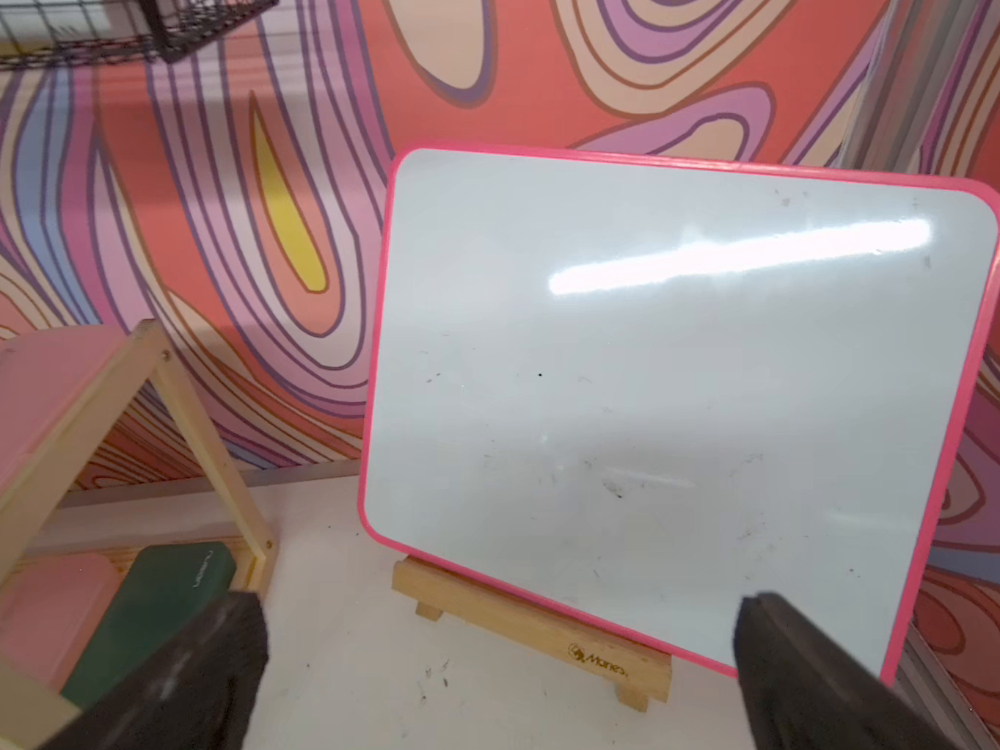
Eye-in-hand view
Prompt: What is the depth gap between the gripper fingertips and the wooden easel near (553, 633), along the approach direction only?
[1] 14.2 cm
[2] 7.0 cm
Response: 1

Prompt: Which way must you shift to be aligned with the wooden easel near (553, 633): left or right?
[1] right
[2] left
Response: 1

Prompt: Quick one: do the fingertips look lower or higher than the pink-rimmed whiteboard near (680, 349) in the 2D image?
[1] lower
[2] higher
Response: 1

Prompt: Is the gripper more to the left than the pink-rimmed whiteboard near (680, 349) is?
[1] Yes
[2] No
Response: 1

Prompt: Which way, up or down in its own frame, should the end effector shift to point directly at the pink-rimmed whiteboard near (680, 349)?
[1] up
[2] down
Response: 2

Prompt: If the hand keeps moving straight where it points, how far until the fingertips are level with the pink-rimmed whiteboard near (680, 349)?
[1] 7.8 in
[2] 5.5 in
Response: 1

